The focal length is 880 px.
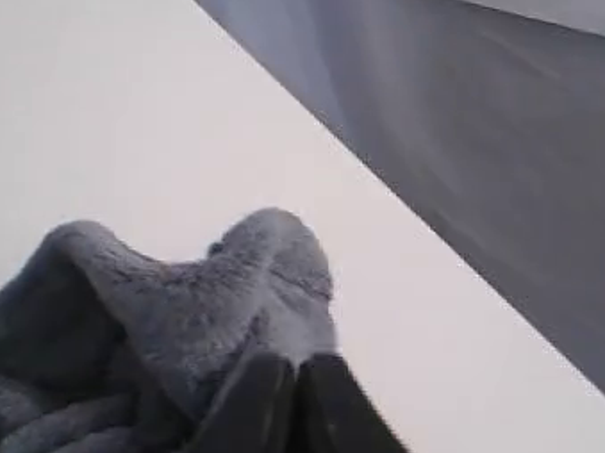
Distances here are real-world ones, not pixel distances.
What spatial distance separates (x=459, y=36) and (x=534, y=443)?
68.3cm

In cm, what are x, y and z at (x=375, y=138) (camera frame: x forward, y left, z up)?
(118.6, -9.9, 11.9)

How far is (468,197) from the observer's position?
1.10m

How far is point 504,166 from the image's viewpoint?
3.434 feet

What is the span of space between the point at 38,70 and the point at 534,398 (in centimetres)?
33.0

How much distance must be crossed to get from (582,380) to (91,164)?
11.03 inches

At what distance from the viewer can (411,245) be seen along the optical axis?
0.49 metres

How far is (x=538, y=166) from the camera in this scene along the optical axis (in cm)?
101.2

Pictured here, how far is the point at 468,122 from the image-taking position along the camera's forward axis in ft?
3.48

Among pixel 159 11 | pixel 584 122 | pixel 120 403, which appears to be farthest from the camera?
pixel 584 122

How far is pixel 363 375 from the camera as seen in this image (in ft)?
1.38

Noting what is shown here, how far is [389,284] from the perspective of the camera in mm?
465

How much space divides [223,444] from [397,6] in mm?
1028

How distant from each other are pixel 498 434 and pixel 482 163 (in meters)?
0.69

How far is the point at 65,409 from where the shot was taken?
24.7 centimetres

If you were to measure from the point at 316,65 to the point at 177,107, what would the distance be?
2.368 feet

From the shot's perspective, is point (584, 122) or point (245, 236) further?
point (584, 122)

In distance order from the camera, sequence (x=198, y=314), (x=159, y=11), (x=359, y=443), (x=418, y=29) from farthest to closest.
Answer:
1. (x=418, y=29)
2. (x=159, y=11)
3. (x=198, y=314)
4. (x=359, y=443)

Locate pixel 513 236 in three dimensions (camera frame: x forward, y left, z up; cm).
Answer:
(107.6, -25.6, -1.2)

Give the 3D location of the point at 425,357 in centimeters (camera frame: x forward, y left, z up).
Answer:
(43.7, -6.1, -6.5)

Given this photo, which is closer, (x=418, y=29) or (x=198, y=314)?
(x=198, y=314)

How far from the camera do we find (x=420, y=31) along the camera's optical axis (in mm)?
1059

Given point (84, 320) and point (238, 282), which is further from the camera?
point (84, 320)
